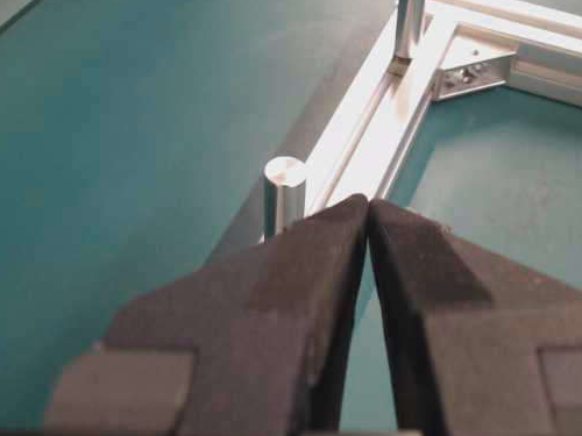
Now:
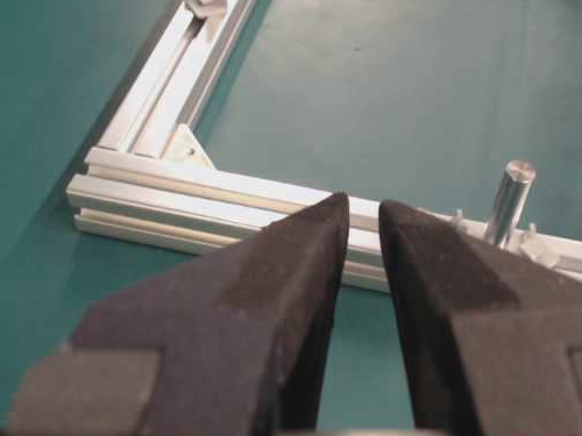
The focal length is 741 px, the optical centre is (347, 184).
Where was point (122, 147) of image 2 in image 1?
out of view
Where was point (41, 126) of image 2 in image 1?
out of view
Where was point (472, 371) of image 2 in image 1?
on the gripper
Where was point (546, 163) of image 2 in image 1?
out of view
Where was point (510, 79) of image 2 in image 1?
out of view
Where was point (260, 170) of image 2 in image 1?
out of view
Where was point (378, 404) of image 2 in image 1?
out of view
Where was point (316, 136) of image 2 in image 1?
out of view
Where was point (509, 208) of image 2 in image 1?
out of view
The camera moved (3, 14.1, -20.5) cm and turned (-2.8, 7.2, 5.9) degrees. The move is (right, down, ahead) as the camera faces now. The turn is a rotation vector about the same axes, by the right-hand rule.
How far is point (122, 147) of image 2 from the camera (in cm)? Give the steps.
Same point in image 1: out of view, so can't triangulate
Depth ≈ 36.6 cm
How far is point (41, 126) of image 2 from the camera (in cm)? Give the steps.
Same point in image 1: out of view, so can't triangulate
Depth ≈ 40.3 cm
